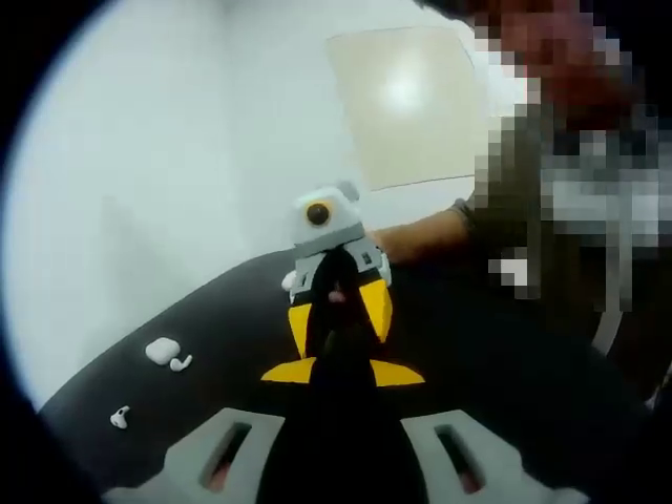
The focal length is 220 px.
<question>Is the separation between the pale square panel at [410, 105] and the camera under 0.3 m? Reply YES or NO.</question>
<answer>NO</answer>
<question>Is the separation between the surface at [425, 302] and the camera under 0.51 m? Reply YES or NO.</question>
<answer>YES</answer>
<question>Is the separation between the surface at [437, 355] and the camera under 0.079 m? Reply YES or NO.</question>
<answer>NO</answer>
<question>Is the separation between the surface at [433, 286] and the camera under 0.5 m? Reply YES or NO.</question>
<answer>YES</answer>
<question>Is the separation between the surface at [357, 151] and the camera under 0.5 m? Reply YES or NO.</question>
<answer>NO</answer>
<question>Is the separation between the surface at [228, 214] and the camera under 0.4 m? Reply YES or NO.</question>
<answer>NO</answer>
